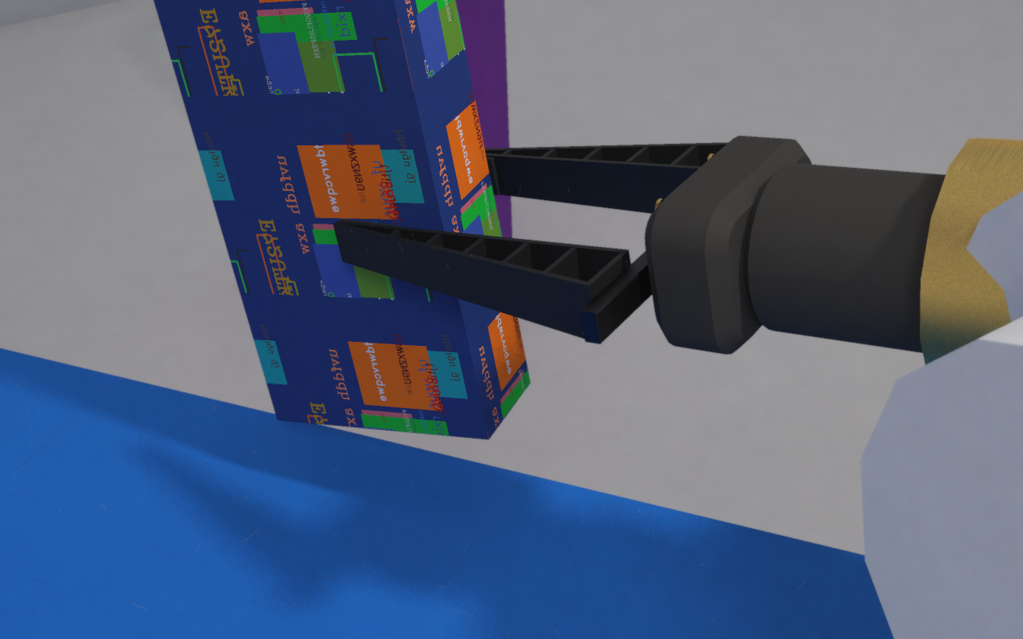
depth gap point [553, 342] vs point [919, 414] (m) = 1.83
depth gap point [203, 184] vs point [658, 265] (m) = 2.02
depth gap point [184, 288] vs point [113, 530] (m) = 1.62
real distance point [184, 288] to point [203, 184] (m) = 0.31
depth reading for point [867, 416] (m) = 1.91
